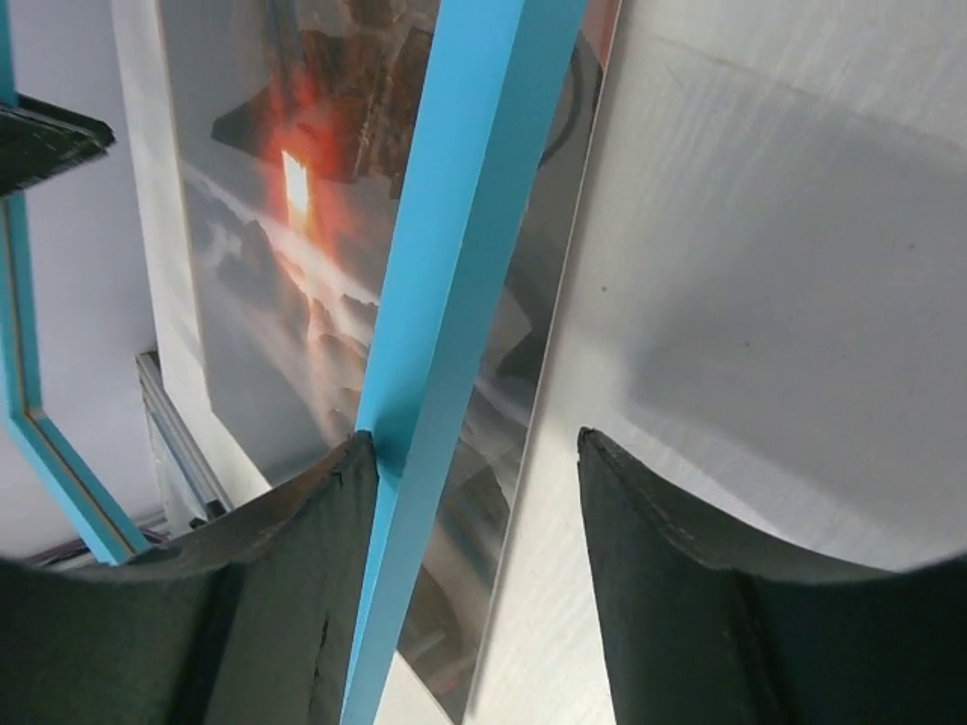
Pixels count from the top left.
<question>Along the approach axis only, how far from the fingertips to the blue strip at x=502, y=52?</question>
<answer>Around 2.8 centimetres</answer>
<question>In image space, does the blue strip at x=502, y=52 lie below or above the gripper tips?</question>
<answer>Above</answer>
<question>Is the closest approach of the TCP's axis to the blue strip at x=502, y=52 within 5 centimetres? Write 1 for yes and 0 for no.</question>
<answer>0</answer>
